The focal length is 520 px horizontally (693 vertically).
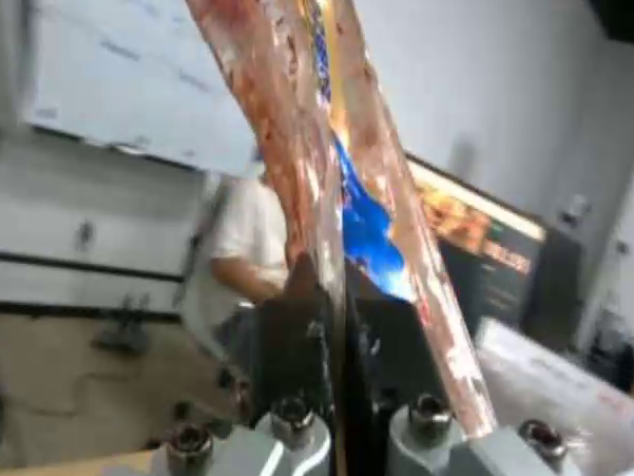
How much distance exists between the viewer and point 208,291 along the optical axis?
2.076 metres

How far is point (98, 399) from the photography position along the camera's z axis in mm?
2337

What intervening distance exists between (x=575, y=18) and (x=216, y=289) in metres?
5.052

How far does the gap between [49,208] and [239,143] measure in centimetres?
117.2

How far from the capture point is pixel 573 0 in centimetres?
548.4

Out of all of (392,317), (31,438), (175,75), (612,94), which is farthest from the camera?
(612,94)

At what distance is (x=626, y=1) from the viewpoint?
5.792 metres

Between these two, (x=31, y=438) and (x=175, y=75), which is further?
(x=175, y=75)

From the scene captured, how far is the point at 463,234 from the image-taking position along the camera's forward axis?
1.529m

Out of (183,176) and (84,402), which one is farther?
(183,176)

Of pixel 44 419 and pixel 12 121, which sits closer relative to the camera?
pixel 12 121

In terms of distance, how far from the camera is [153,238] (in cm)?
312.3

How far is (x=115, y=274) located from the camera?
2.962 meters

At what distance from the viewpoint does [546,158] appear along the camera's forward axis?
6.106 meters

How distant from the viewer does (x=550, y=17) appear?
5279mm

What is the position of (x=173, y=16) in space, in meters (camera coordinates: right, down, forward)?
(-0.752, -0.865, 2.689)

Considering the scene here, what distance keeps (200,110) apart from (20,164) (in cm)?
99.7

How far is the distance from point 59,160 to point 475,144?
374.9 centimetres

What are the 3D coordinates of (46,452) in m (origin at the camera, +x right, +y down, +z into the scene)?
(-1.068, 0.632, 1.903)

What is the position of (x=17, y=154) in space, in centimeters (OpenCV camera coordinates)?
(-148.5, -31.3, 245.3)

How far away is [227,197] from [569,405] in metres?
1.729

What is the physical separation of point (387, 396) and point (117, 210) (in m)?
3.038

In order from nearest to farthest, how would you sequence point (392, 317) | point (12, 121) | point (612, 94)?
point (392, 317), point (12, 121), point (612, 94)
